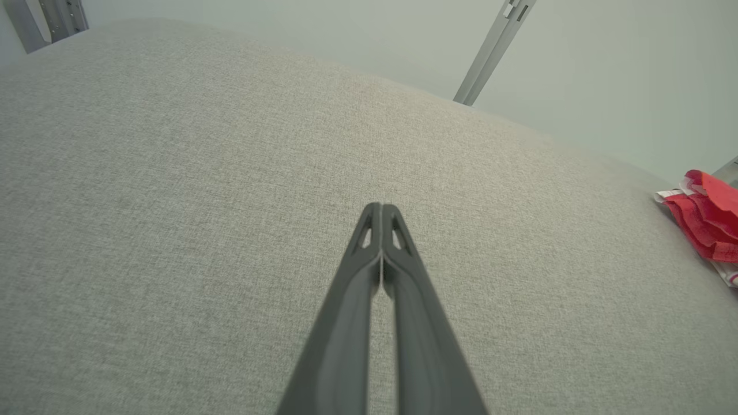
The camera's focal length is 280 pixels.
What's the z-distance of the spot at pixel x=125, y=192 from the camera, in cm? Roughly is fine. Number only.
17
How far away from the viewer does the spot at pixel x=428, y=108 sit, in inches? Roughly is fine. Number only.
15
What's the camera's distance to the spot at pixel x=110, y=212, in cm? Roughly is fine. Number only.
16
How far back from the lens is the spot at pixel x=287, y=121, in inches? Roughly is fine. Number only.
10
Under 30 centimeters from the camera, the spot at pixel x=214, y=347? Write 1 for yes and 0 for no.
1
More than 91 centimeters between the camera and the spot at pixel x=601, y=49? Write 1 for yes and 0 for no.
0
